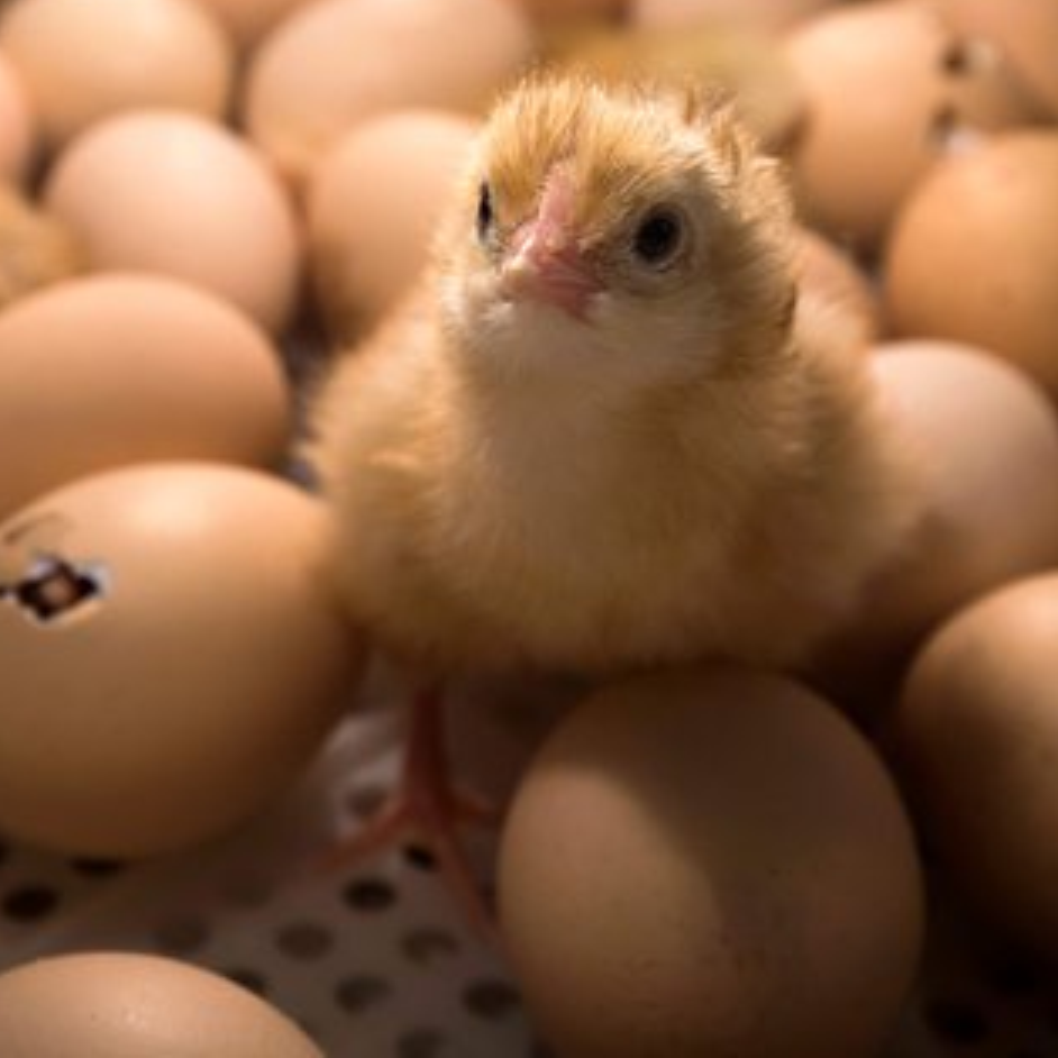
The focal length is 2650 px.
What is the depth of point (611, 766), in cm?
27.4
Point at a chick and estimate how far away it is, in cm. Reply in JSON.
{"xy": [604, 419], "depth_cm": 26.9}
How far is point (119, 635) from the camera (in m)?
0.291
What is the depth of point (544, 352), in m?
0.260
